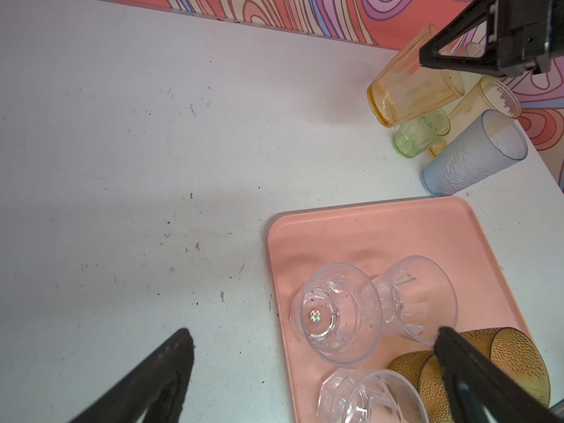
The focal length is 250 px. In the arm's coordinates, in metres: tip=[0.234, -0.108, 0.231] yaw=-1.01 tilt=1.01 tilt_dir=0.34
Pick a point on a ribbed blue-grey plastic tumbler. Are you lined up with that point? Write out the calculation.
Ribbed blue-grey plastic tumbler: pixel (489, 145)
Where the gripper would land, going straight down: (250, 346)
Offset right in the picture ~ 0.279 m
Offset up in the picture ~ 0.224 m
Picture right, in the arm's axes = (cos(yaw), sin(yaw)) = (cos(-1.01), sin(-1.01)) = (0.532, -0.847)
Picture up, in the arm's axes = (-sin(yaw), cos(yaw)) = (0.847, 0.532)
Move = offset right * picture right + offset up * picture up = 0.279 * (0.532, -0.847) + 0.224 * (0.847, 0.532) = (0.338, -0.117) m
Goal = tip + move = (0.234, -0.108) + (0.338, -0.117) = (0.572, -0.225) m
Distance to move = sqrt(0.338**2 + (-0.117)**2) = 0.358 m
Lined up (within 0.02 m)? 0.358 >= 0.02, so no
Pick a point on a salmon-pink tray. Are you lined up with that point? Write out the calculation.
Salmon-pink tray: pixel (370, 236)
Where the gripper would land, going straight down: (250, 346)
Offset right in the picture ~ 0.160 m
Offset up in the picture ~ 0.137 m
Picture right, in the arm's axes = (cos(yaw), sin(yaw)) = (cos(-1.01), sin(-1.01)) = (0.532, -0.847)
Picture up, in the arm's axes = (-sin(yaw), cos(yaw)) = (0.847, 0.532)
Move = offset right * picture right + offset up * picture up = 0.160 * (0.532, -0.847) + 0.137 * (0.847, 0.532) = (0.201, -0.063) m
Goal = tip + move = (0.234, -0.108) + (0.201, -0.063) = (0.435, -0.171) m
Distance to move = sqrt(0.201**2 + (-0.063)**2) = 0.211 m
Lined up (within 0.02 m)? 0.211 >= 0.02, so no
